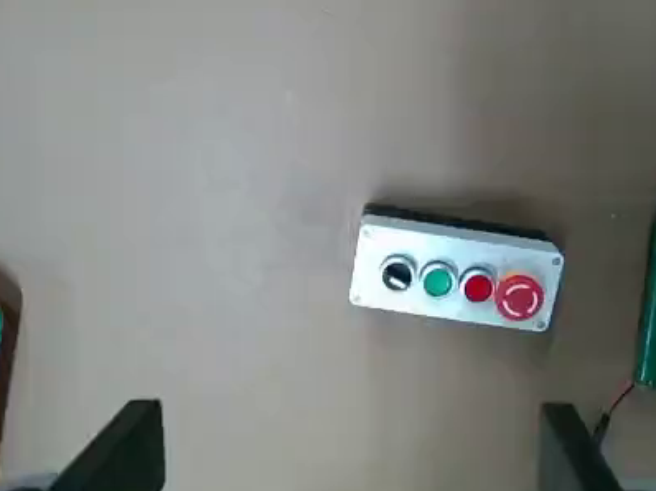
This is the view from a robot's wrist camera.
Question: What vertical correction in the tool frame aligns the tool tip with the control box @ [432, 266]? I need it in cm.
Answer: Move the gripper 4.5 cm down.

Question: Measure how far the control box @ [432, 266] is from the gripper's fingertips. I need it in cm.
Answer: About 36.6 cm from the control box.

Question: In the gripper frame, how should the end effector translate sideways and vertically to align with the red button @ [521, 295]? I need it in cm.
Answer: The gripper should go 10.7 cm right and 6.6 cm down.

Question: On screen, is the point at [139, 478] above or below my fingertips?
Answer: In the picture, the point at [139, 478] is below the fingertips.

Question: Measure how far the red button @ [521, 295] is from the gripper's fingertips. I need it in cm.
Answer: About 37.3 cm from the red button @ [521, 295].

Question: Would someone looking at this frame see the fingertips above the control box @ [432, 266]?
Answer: No.

